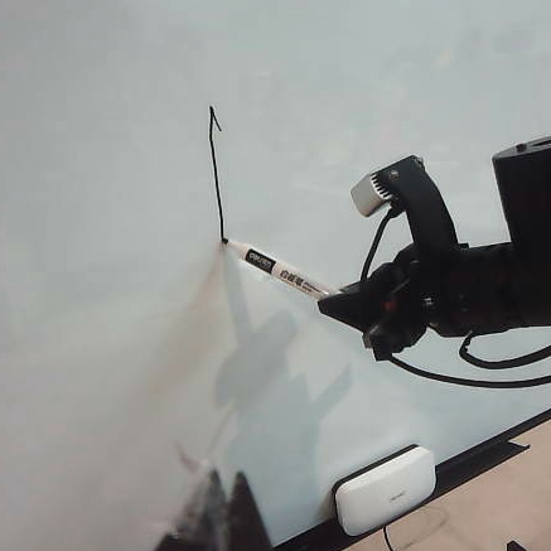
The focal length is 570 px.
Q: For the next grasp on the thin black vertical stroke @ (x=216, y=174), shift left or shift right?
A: left
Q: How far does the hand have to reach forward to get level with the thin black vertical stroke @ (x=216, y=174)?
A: about 0.405m
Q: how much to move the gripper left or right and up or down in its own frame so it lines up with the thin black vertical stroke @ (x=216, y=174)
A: 0.049m to the left, 0.092m down
